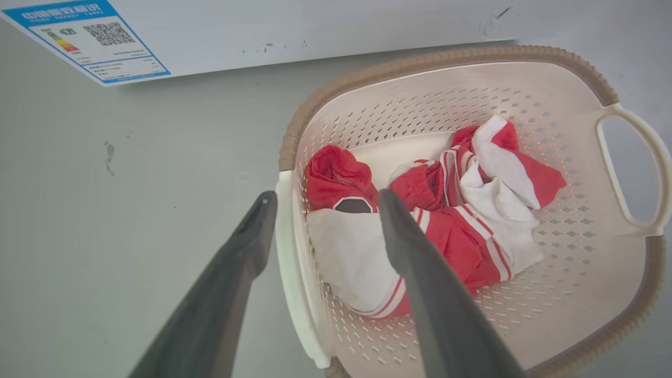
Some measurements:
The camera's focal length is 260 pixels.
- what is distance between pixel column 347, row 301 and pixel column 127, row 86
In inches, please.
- 15.3 inches.
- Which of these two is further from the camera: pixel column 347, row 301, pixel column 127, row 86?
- Pixel column 127, row 86.
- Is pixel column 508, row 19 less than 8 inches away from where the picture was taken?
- No.
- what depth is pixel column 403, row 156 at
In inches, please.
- 13.7 inches.
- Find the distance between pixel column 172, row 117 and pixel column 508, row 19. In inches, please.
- 16.9 inches.
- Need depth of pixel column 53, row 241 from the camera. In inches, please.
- 11.8 inches.
